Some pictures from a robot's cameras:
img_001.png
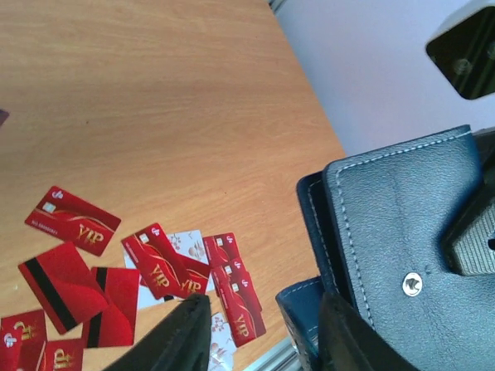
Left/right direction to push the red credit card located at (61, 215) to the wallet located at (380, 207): right.
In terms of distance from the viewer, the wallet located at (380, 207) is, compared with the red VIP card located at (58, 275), closer.
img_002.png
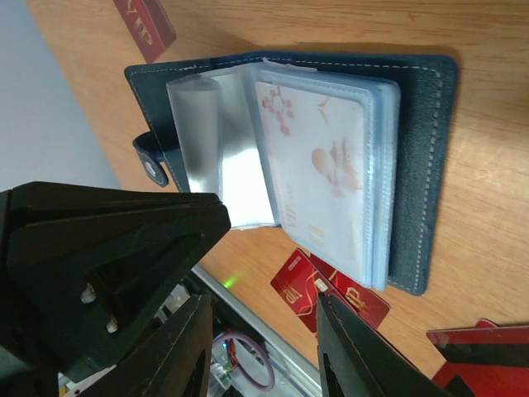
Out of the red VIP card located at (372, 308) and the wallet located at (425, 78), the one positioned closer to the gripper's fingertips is the wallet.
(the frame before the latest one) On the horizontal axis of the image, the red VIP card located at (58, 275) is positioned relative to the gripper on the left.
